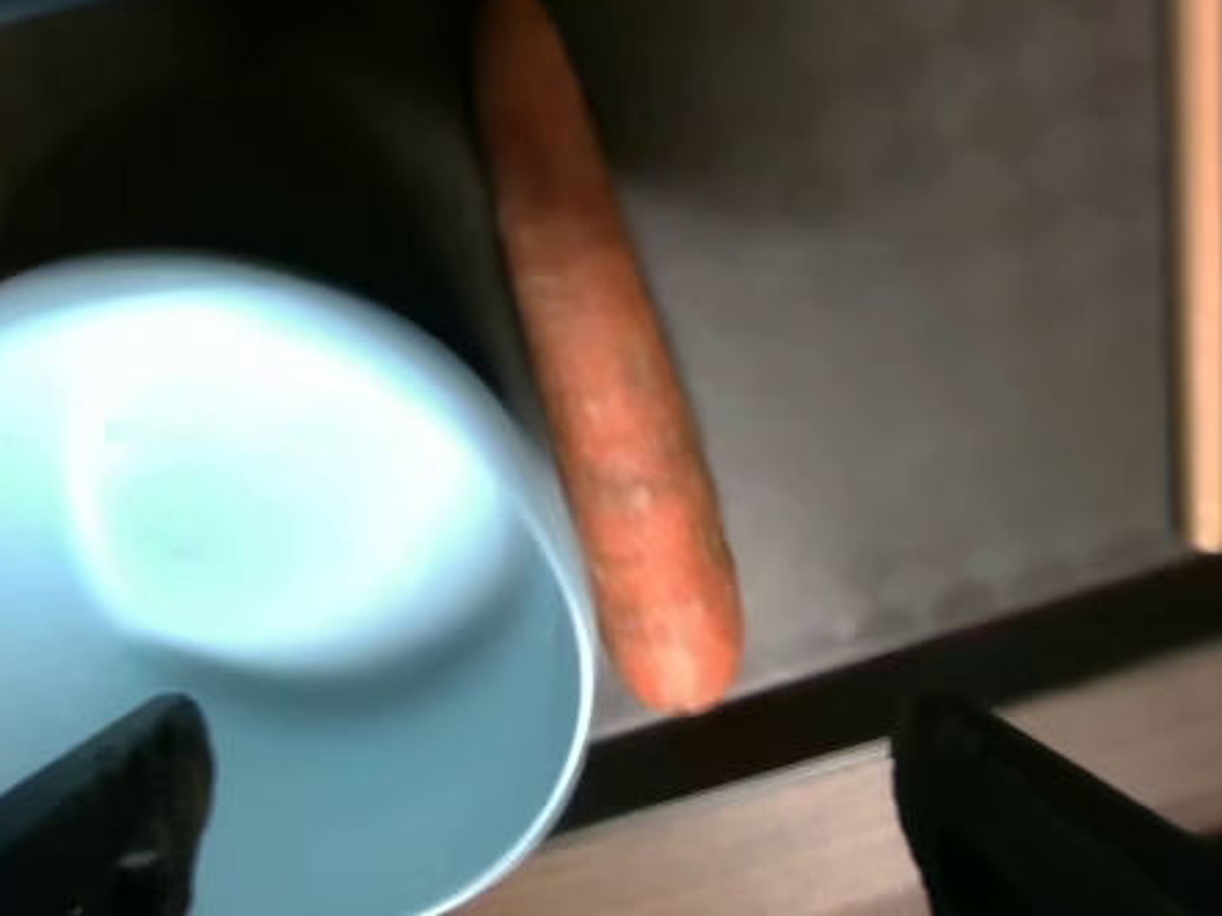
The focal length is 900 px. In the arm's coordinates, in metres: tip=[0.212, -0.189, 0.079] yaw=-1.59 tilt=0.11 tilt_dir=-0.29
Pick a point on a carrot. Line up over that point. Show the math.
Carrot: at (641, 492)
Going straight down, the gripper lands at: (535, 439)
Offset right in the image: about 0.017 m
Offset up in the image: about 0.000 m
Image right, in the arm's axes = (cos(yaw), sin(yaw)) = (cos(-1.59), sin(-1.59)) = (-0.019, -1.000)
Image up, in the arm's axes = (-sin(yaw), cos(yaw)) = (1.000, -0.019)
Move = offset right * image right + offset up * image up = 0.017 * (-0.019, -1.000) + 0.000 * (1.000, -0.019) = (0.000, -0.017) m
Goal = tip + move = (0.212, -0.189) + (0.000, -0.017) = (0.212, -0.206) m
Distance to move = sqrt(0.000^2 + (-0.017)^2) = 0.017 m
Lined up before the move (within 0.02 m)? 0.017 < 0.02, so yes
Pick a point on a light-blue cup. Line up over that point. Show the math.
Light-blue cup: at (188, 486)
Going straight down, the gripper lands at: (535, 439)
Offset right in the image: about -0.067 m
Offset up in the image: about -0.008 m
Image right, in the arm's axes = (cos(yaw), sin(yaw)) = (cos(-1.59), sin(-1.59)) = (-0.019, -1.000)
Image up, in the arm's axes = (-sin(yaw), cos(yaw)) = (1.000, -0.019)
Move = offset right * image right + offset up * image up = -0.067 * (-0.019, -1.000) + (-0.008) * (1.000, -0.019) = (-0.007, 0.067) m
Goal = tip + move = (0.212, -0.189) + (-0.007, 0.067) = (0.205, -0.122) m
Distance to move = sqrt((-0.007)^2 + 0.067^2) = 0.067 m
Lined up before the move (within 0.02 m)? 0.067 >= 0.02, so no
